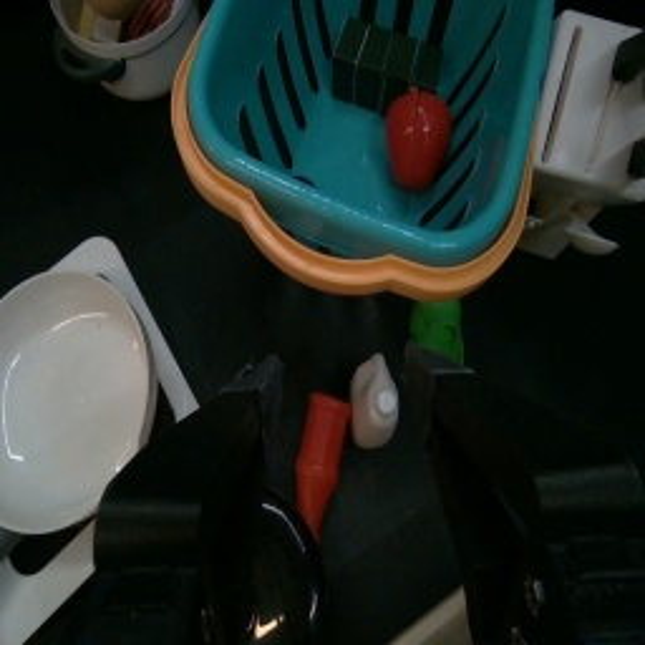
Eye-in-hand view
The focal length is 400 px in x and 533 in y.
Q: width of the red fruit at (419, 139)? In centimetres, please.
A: 4.3 centimetres
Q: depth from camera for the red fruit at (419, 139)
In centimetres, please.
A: 29.2 centimetres
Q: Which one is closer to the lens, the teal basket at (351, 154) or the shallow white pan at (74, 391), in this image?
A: the shallow white pan
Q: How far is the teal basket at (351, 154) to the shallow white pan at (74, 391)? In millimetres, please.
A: 245 millimetres
